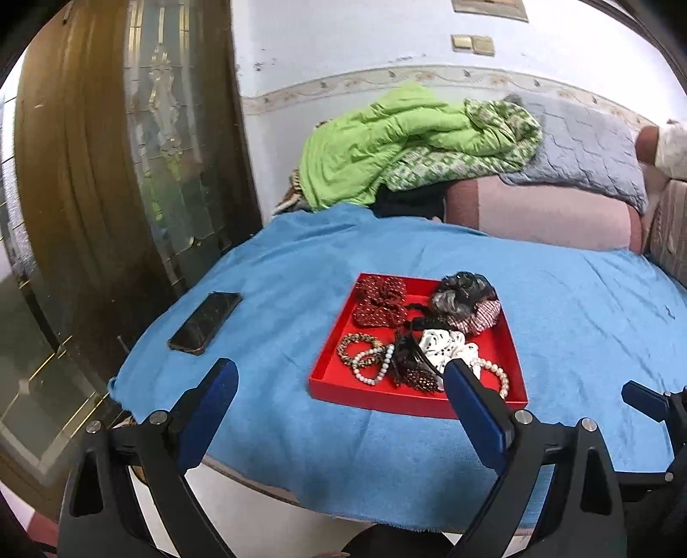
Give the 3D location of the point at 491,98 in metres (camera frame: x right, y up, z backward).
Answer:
(0.566, 0.712, -0.687)

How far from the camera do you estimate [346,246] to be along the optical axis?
2.062 ft

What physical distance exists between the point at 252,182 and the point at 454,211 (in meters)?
0.897

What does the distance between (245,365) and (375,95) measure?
1044 mm

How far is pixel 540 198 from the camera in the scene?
1.962 feet

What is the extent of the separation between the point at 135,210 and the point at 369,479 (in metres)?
0.910

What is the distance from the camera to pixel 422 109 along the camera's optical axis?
0.678 m

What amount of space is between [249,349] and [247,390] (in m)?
0.073

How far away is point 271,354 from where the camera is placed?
344mm

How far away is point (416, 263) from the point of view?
540 millimetres

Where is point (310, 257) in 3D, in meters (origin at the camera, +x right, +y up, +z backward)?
(-0.071, 0.066, -0.589)

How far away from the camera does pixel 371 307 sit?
1.221 ft

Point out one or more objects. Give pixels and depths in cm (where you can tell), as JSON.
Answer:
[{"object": "phone", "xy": [205, 322], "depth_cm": 40.5}, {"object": "blue cloth", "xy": [580, 326]}, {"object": "red tray", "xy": [329, 374]}]

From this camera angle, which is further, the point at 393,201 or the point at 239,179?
the point at 239,179

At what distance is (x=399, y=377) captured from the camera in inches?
10.92

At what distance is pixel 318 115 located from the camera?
0.962m

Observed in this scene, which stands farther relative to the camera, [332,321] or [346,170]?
[346,170]

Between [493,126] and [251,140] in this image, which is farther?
[251,140]
